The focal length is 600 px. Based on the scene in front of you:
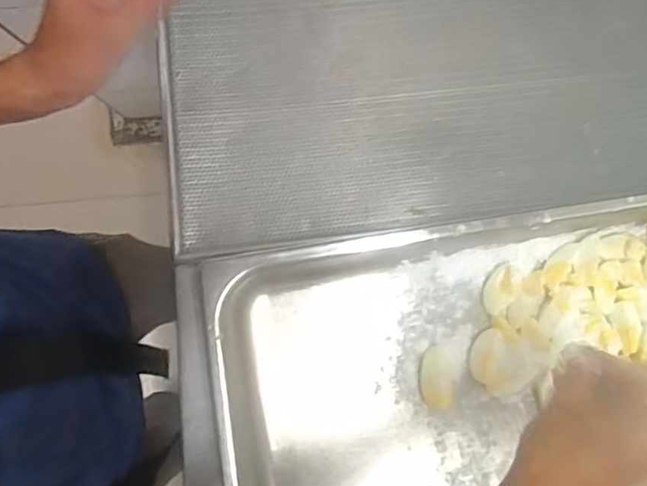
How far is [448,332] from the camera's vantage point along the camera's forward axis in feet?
1.98

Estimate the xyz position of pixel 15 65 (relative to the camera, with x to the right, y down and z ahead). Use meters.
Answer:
(-0.205, -0.119, 0.392)

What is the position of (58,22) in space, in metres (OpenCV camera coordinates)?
(-0.175, -0.146, 0.385)

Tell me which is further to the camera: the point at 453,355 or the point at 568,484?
the point at 453,355

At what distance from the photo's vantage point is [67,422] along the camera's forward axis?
0.47 metres

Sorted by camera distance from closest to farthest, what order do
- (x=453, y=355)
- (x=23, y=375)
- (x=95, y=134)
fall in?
(x=23, y=375)
(x=453, y=355)
(x=95, y=134)

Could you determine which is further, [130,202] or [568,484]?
[130,202]

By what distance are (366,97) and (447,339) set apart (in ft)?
0.86

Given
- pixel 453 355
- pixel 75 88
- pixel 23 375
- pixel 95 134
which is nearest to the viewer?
pixel 75 88

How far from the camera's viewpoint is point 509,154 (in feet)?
1.96

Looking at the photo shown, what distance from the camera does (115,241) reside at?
738 millimetres

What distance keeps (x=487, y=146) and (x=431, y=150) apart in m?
0.06

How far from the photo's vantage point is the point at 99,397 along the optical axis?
0.53 m

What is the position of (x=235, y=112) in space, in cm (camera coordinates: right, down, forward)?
(-9.4, -14.1, 63.1)

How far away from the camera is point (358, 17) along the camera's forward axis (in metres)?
0.64

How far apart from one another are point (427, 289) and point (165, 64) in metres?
0.36

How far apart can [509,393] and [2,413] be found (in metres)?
0.45

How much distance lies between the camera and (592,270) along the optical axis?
0.63 metres

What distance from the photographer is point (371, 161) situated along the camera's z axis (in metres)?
0.62

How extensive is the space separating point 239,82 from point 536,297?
0.39 metres

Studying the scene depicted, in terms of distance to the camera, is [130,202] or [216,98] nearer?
[216,98]

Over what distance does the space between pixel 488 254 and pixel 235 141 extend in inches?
11.28

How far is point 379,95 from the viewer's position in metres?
0.63
